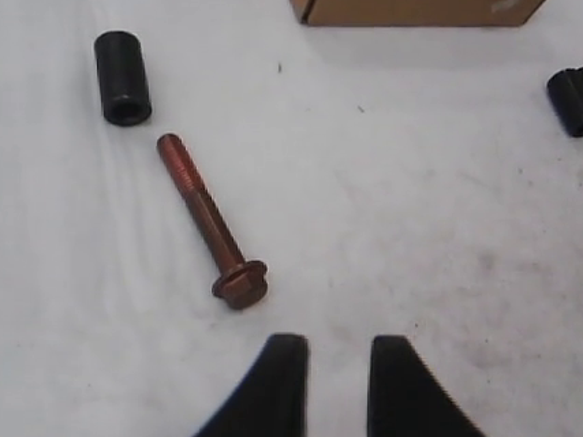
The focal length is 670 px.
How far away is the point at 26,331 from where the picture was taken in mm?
216

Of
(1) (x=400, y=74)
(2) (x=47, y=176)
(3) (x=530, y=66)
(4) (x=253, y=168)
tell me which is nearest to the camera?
(2) (x=47, y=176)

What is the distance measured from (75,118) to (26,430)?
115mm

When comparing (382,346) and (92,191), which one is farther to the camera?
(92,191)

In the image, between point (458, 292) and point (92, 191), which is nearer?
point (92, 191)

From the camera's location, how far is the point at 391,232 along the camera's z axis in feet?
0.923

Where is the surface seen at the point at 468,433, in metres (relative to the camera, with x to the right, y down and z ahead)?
(0.022, 0.027, 0.084)

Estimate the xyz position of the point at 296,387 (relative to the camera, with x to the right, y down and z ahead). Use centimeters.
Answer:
(0.1, 2.4, 9.6)

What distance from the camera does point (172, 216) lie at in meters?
0.252

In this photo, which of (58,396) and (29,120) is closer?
(58,396)

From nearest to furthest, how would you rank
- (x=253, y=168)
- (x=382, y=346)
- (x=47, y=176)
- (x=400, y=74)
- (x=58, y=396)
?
(x=382, y=346)
(x=58, y=396)
(x=47, y=176)
(x=253, y=168)
(x=400, y=74)

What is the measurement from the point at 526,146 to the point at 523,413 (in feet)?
0.460

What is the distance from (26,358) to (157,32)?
0.151m

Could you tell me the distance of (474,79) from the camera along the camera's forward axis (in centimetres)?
35.1

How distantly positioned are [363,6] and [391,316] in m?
0.157

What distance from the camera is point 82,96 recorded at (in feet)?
0.874

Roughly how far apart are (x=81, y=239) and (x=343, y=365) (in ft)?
0.334

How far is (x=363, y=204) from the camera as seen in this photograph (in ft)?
0.932

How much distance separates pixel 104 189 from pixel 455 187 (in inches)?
6.08

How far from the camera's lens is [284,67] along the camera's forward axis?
31.0 cm

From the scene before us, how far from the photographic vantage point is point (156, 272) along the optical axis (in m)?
0.239

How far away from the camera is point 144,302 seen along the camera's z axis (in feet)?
0.762

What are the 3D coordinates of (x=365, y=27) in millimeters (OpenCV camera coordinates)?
(38, -98, 343)
